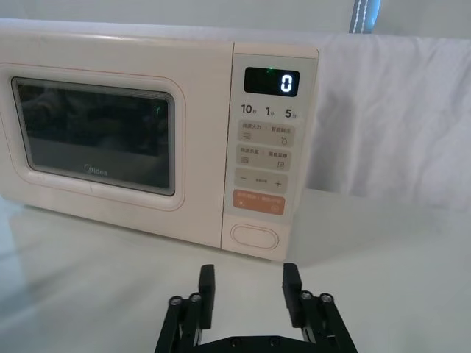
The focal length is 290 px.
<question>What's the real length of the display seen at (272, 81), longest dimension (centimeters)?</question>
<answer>5</answer>
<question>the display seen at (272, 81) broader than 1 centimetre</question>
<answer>yes</answer>
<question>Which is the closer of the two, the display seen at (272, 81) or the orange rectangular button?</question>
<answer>display</answer>
